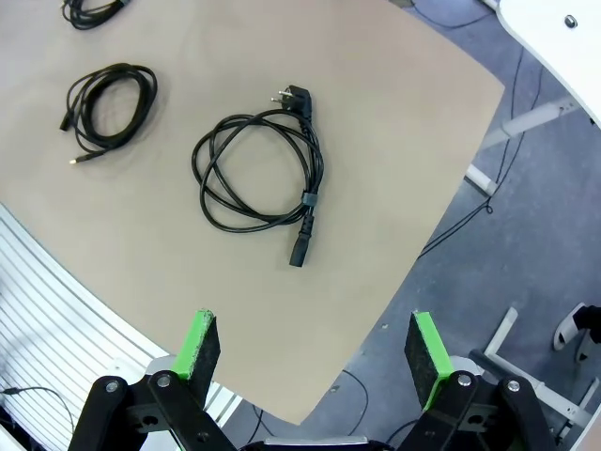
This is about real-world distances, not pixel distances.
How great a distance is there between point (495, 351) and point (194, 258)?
4.768 feet

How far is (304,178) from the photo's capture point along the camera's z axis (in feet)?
1.386

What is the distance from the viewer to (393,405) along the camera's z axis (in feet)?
4.394

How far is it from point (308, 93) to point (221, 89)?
0.116m

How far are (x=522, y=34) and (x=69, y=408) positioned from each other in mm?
1182

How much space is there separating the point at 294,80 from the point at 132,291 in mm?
354

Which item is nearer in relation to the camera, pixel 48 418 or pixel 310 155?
pixel 310 155

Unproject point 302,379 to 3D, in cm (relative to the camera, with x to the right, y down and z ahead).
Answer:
(0.1, 19.5, 42.2)

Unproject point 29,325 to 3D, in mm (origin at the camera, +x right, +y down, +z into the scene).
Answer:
(-592, 204, 548)

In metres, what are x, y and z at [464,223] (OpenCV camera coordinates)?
(0.688, -0.035, 1.338)

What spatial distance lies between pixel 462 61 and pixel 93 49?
0.573 metres

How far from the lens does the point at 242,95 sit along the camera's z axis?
1.375 ft

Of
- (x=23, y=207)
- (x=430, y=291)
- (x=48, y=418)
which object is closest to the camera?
(x=23, y=207)

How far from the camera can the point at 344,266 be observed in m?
0.424

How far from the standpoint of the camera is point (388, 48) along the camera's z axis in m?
0.427

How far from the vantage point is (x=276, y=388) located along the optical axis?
1.378 ft

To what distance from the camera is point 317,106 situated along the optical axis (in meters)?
0.423

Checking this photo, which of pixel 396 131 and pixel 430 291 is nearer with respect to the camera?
pixel 396 131

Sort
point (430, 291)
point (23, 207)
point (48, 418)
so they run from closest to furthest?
point (23, 207), point (48, 418), point (430, 291)

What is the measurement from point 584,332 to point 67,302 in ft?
7.398

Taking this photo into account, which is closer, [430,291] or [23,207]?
[23,207]

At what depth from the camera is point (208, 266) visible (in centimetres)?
41.7

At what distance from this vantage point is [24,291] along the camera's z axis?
0.548 m
